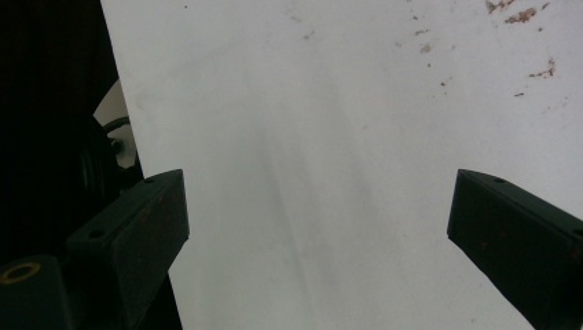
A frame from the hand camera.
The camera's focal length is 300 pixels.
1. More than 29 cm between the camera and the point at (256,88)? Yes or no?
No
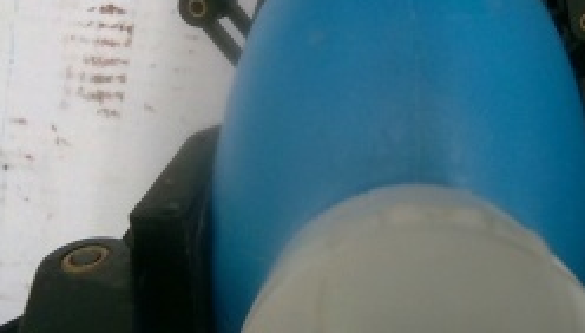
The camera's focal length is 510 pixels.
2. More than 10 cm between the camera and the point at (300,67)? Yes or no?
No
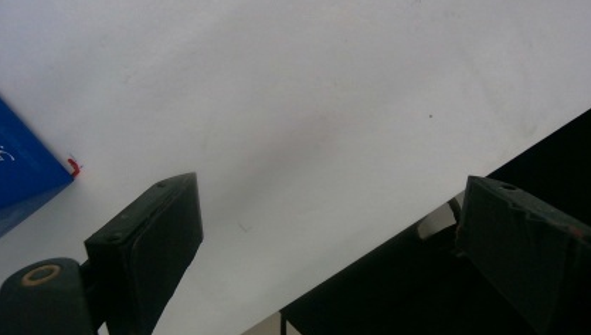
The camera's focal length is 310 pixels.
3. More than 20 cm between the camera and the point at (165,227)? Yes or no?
No
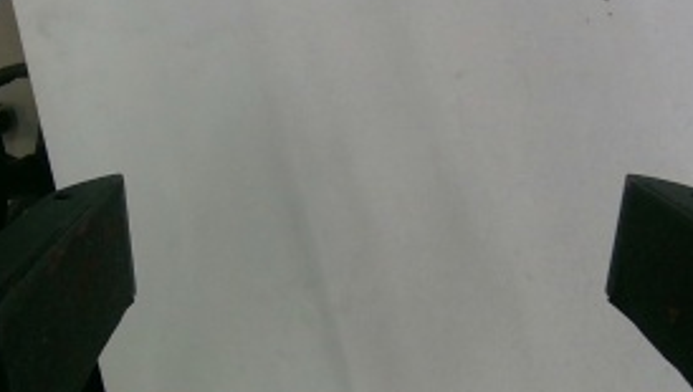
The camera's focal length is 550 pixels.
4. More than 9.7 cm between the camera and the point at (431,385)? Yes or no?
Yes
